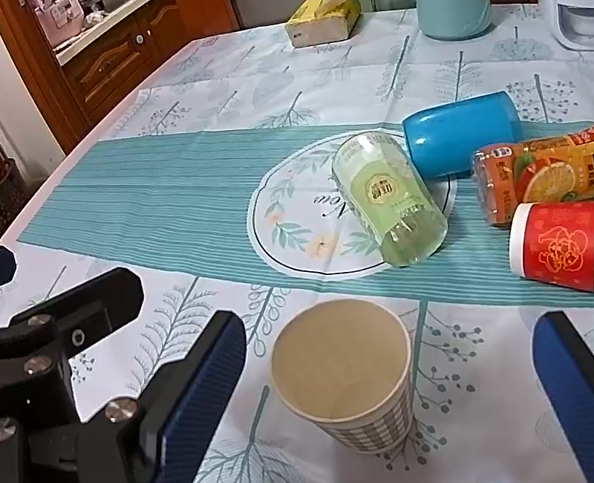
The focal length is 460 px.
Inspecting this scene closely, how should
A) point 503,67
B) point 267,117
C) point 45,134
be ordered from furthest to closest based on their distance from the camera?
point 45,134 → point 267,117 → point 503,67

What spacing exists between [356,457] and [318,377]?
0.228 feet

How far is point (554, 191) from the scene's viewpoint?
29.9 centimetres

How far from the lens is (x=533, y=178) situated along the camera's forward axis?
300mm

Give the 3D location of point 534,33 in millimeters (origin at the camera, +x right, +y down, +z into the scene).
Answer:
(336, -302, 543)

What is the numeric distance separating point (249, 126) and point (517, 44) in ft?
1.270

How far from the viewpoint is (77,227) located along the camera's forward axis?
0.549 metres

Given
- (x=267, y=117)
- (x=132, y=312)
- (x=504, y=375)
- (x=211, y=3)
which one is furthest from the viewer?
(x=211, y=3)

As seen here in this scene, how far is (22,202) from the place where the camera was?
139.0cm

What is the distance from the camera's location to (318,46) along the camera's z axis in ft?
2.295

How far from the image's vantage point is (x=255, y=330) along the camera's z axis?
0.357m

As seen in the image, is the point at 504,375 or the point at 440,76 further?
the point at 440,76

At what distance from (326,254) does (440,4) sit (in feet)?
1.369

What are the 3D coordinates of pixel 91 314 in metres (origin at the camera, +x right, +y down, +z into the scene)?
(-0.064, 0.023, 0.130)

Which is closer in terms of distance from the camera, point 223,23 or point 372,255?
point 372,255

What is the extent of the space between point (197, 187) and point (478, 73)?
37.2 centimetres

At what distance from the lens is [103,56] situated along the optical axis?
1517 millimetres

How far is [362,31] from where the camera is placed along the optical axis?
69.5cm

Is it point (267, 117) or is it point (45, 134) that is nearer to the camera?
point (267, 117)

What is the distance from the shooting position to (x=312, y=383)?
238 mm

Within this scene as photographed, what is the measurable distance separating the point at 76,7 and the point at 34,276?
4.473ft

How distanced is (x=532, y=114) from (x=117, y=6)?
1.735m

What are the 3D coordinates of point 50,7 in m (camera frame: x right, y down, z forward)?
(-0.940, -0.787, 1.310)
